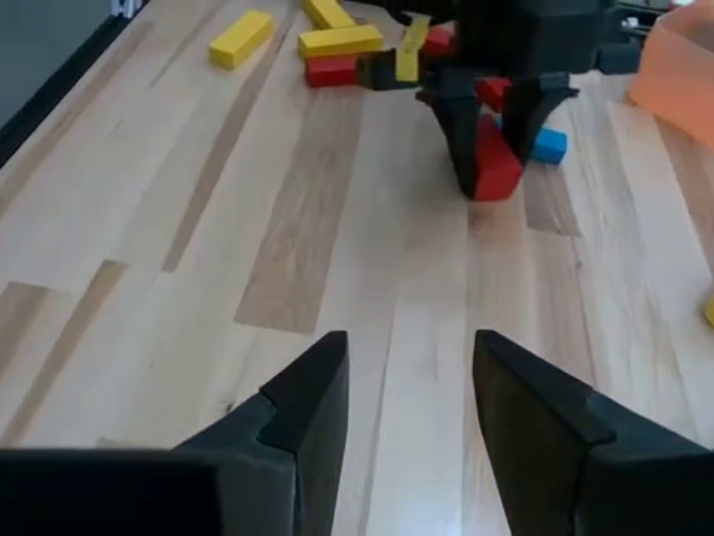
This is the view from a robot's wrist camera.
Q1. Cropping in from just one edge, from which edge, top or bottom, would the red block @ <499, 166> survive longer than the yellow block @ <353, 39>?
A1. top

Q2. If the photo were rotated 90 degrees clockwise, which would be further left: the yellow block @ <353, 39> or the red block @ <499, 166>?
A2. the red block

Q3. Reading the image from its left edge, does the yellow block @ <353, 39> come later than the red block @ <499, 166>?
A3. no

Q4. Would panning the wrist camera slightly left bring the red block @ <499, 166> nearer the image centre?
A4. no

